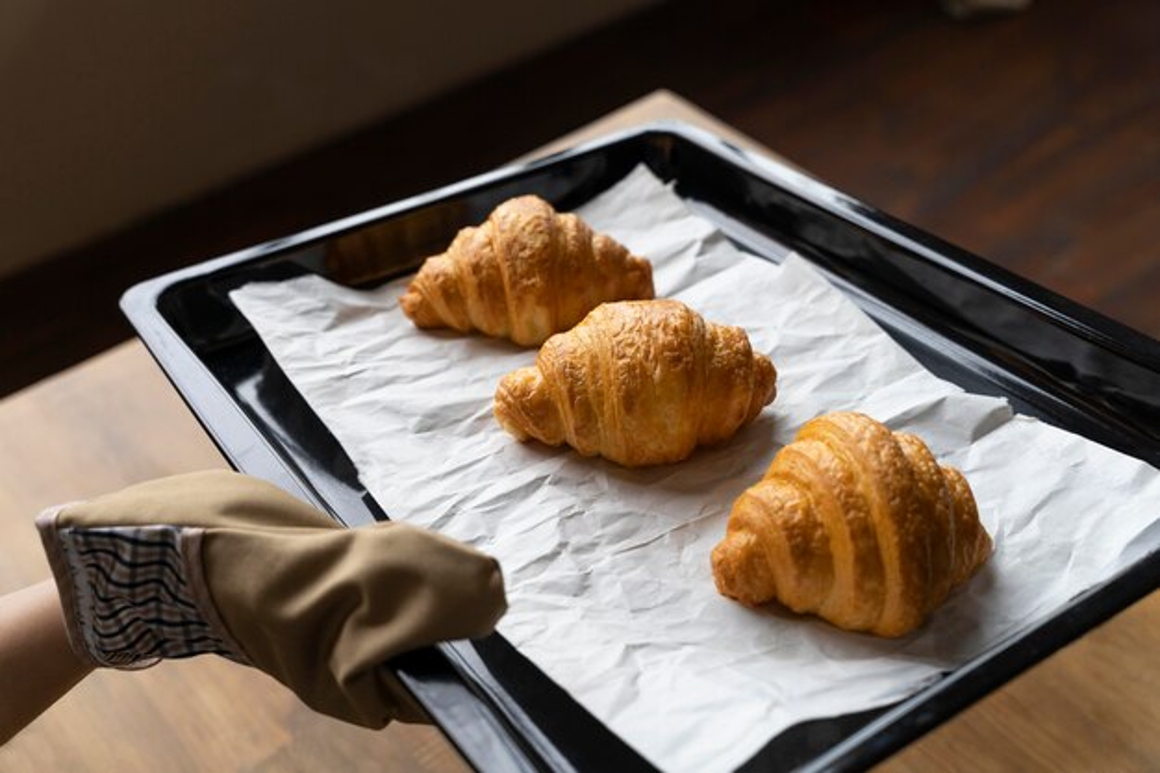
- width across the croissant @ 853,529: 120 mm
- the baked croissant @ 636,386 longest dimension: 142 mm
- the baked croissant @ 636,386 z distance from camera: 1017 mm
